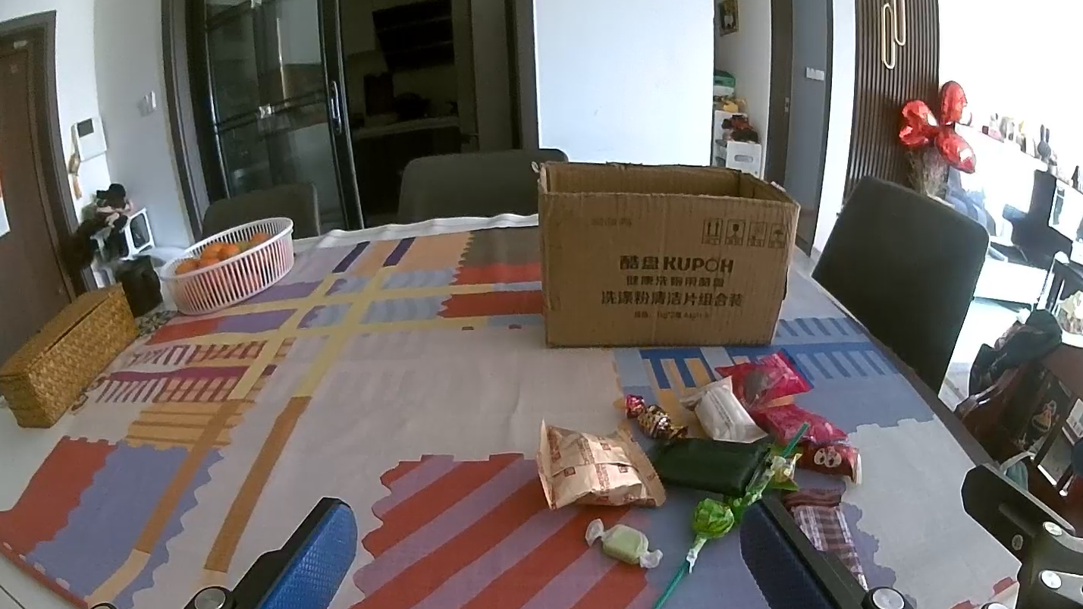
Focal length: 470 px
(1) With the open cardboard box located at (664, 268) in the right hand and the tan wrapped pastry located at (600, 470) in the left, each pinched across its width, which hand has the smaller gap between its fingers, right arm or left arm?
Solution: left arm
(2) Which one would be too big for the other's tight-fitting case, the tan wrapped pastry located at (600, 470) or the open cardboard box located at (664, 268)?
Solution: the open cardboard box
